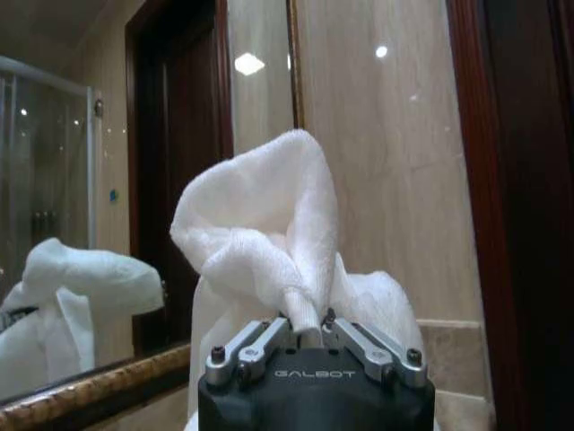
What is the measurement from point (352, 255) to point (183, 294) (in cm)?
95.7

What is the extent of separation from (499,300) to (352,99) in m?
0.53

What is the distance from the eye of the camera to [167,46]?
163.0cm

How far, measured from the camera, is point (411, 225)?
2.449 ft

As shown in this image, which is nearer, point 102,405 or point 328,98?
point 102,405

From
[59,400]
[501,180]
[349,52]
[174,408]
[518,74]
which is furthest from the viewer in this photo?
[349,52]

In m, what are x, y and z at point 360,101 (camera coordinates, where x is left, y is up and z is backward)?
(-0.206, 0.258, -0.852)

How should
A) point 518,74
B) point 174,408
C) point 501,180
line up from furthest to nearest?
point 518,74 → point 501,180 → point 174,408

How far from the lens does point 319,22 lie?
951mm

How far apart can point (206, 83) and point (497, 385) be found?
138.3 cm

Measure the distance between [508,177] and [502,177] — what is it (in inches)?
3.89

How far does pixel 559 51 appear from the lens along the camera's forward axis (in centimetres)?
66.3

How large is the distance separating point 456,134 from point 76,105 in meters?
2.25

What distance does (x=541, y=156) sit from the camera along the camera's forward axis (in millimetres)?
675

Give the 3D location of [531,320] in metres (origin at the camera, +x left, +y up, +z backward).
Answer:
(-0.555, -0.173, -0.669)

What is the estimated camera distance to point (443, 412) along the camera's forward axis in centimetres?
63.3

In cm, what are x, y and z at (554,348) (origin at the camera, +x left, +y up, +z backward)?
(-58.7, -21.5, -64.7)

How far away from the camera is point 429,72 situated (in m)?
0.74

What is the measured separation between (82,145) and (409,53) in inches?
78.72

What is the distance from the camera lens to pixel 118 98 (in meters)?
1.74

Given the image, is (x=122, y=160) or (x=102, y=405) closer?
(x=102, y=405)

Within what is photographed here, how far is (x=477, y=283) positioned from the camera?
2.144 feet

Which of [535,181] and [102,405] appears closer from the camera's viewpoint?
[102,405]
